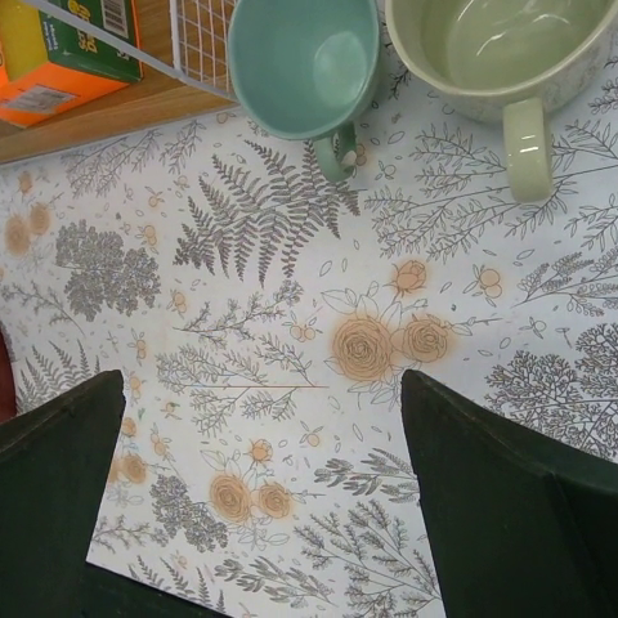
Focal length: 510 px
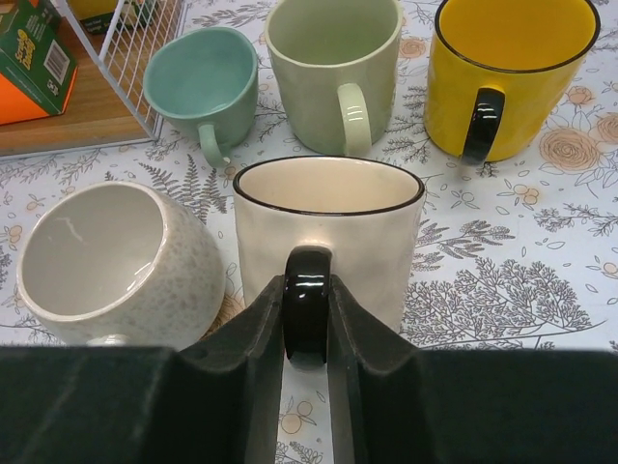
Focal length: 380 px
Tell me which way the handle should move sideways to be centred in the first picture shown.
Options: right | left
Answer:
left
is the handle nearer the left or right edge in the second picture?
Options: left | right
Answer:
right
